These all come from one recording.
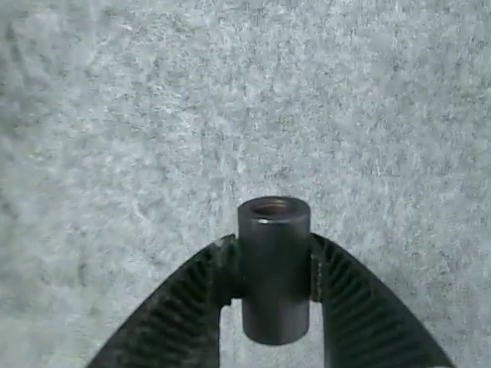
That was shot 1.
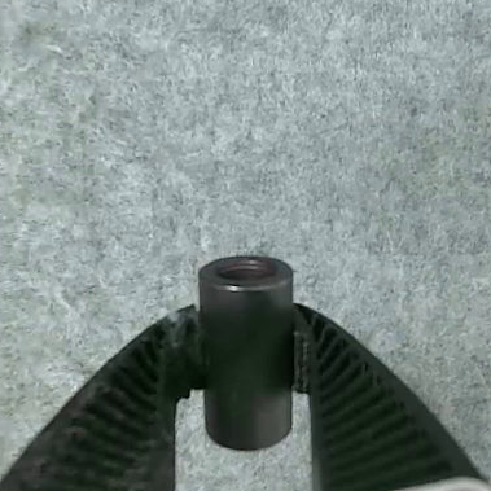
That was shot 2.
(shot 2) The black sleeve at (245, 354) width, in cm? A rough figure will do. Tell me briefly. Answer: That'd be about 2 cm.
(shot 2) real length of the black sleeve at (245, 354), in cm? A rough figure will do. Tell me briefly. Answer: Roughly 4 cm at its longest.
